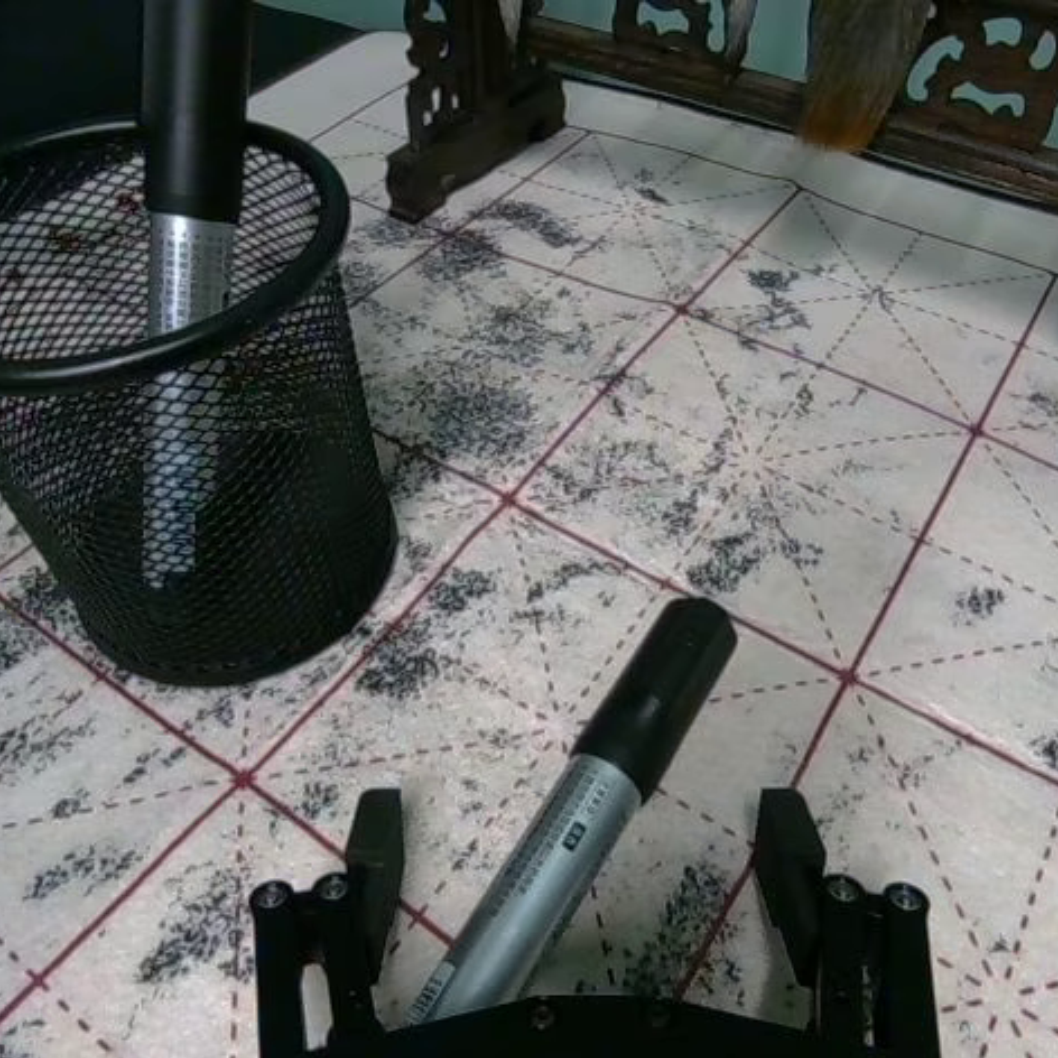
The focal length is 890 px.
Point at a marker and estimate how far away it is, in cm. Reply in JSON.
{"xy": [630, 738], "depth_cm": 18.0}
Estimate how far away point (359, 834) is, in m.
0.15
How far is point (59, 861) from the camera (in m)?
0.18
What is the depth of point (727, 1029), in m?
0.10
